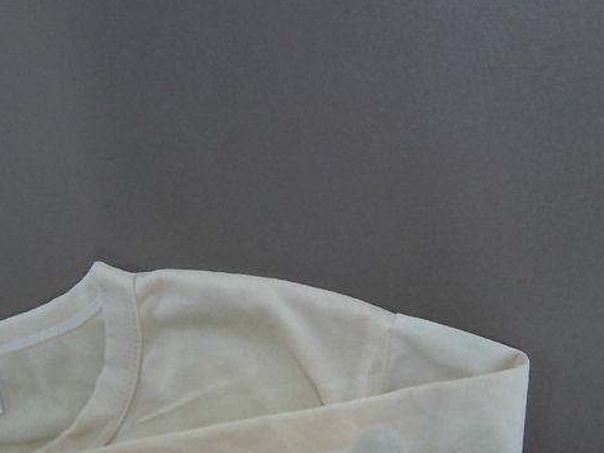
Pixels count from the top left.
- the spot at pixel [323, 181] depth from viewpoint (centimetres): 24.7
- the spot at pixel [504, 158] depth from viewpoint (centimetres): 23.0
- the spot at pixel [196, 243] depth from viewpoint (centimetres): 26.0
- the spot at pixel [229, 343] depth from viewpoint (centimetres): 25.3
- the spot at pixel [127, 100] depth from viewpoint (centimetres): 26.9
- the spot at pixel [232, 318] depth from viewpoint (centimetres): 25.3
